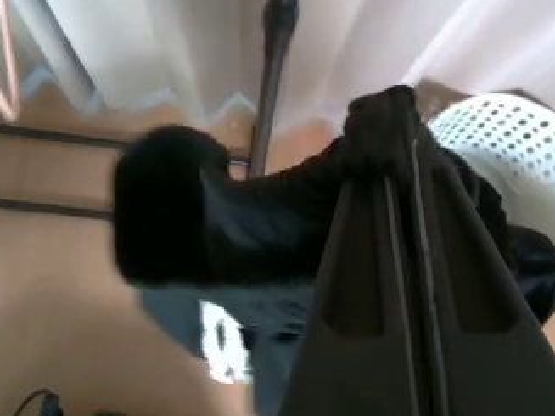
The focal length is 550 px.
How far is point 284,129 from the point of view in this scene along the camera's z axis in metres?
1.35

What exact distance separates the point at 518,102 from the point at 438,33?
14.73 inches

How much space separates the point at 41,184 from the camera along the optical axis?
4.266 ft

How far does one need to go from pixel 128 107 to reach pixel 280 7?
0.92 m

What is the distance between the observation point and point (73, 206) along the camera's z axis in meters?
1.29

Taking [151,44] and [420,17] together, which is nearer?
[420,17]

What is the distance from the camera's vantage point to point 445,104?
1.15 m

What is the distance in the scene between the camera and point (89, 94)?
4.188 feet

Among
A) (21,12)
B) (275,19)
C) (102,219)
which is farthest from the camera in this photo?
(102,219)

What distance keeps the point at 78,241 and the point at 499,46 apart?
960 millimetres

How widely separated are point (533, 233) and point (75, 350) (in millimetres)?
987

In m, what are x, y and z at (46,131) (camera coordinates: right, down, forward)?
(-0.509, -0.173, 1.311)

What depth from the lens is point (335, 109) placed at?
4.286ft

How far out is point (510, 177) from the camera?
1.32m

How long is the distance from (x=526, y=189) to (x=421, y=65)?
508mm

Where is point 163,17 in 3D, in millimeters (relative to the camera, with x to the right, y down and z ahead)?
(-184, -313, 930)

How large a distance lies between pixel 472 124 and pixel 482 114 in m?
0.05

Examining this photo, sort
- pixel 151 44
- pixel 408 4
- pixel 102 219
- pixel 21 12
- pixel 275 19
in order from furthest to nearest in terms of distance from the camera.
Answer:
1. pixel 102 219
2. pixel 151 44
3. pixel 21 12
4. pixel 408 4
5. pixel 275 19

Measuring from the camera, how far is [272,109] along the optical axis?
735 millimetres

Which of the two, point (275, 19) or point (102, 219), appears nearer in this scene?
point (275, 19)

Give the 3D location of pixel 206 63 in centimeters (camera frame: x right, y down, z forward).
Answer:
(-13.3, -27.6, 107.5)

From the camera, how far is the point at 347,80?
1.15 meters
